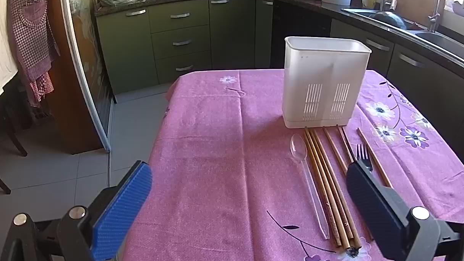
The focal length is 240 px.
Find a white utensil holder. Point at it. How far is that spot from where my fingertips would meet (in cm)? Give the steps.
Where the fingertips would meet: pixel (247, 159), depth ≈ 13.1 cm
White utensil holder: pixel (323, 69), depth ≈ 35.9 cm
Ahead = object depth - fingertip depth = 35.9 - 13.1 = 22.8 cm
Right of the fingertips ≈ 12.0 cm
Down from the fingertips ≈ -8.0 cm
Straight-line distance = sqrt(ahead^2 + right^2 + down^2) = sqrt(22.8^2 + 12.0^2 + (-8.0)^2) = 27.0 cm
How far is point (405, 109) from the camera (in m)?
0.480
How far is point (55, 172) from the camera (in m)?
1.067
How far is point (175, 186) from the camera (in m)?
0.310
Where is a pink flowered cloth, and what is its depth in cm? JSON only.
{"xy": [227, 255], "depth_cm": 22.5}
